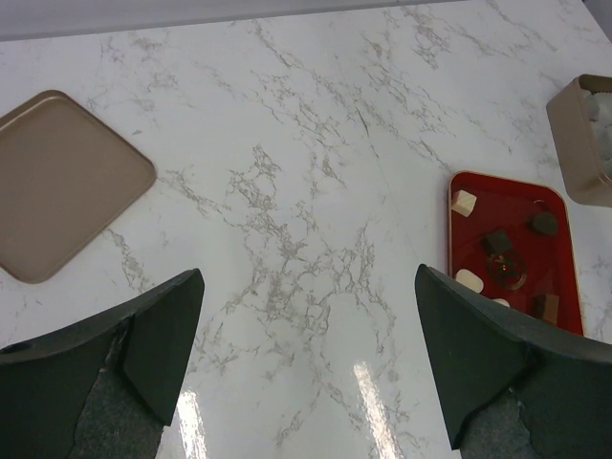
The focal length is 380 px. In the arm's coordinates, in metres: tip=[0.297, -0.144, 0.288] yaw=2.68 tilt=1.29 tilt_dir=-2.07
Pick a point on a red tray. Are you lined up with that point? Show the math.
Red tray: at (507, 205)
Going straight down, the gripper lands at: (275, 350)
Offset right in the picture ~ 0.306 m
Offset up in the picture ~ 0.190 m
Picture right, in the arm's axes = (cos(yaw), sin(yaw)) = (cos(2.68), sin(2.68)) = (-0.895, 0.445)
Picture up, in the arm's axes = (-sin(yaw), cos(yaw)) = (-0.445, -0.895)
Move = offset right * picture right + offset up * picture up = 0.306 * (-0.895, 0.445) + 0.190 * (-0.445, -0.895) = (-0.358, -0.034) m
Target = tip + move = (0.297, -0.144) + (-0.358, -0.034) = (-0.061, -0.178) m
Length of the move = sqrt((-0.358)**2 + (-0.034)**2) = 0.360 m
Lined up (within 0.02 m)? 0.360 >= 0.02, so no
